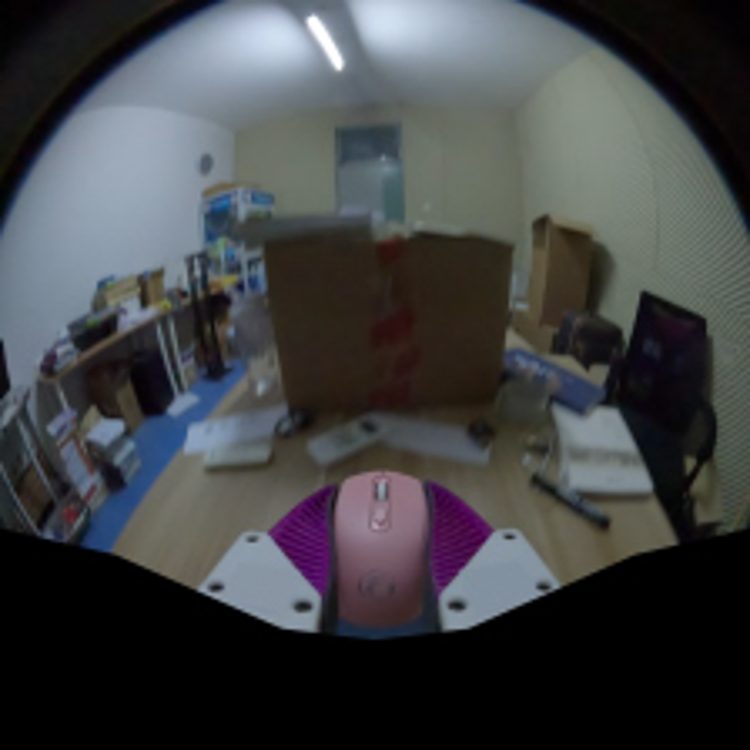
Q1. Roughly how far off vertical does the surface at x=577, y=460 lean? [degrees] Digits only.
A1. 89

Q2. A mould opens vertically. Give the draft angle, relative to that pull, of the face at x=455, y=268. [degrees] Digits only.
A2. 2

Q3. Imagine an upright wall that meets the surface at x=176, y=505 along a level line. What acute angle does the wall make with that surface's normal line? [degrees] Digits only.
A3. 0

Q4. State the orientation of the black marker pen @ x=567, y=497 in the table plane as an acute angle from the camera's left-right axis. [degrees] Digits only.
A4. 57

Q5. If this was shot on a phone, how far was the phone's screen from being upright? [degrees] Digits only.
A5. 27

